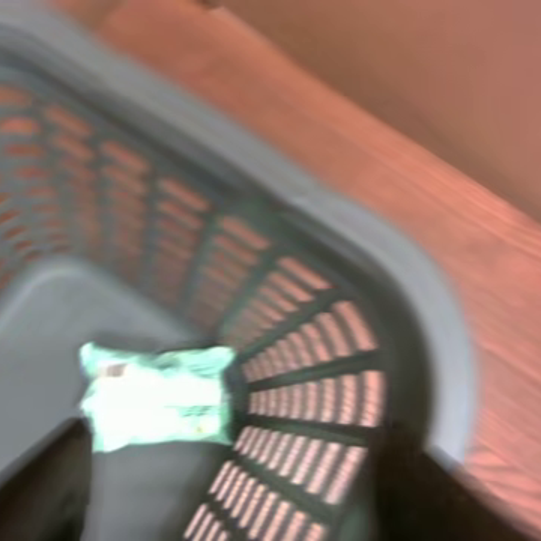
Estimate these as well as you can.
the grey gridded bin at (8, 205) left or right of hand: left
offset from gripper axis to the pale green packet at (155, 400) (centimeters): 5.7 left, then 19.6 down
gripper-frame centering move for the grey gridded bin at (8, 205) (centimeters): 14.6 left, then 3.2 down
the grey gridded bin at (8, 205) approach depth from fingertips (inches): 9.6
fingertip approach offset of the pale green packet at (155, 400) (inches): 9.4
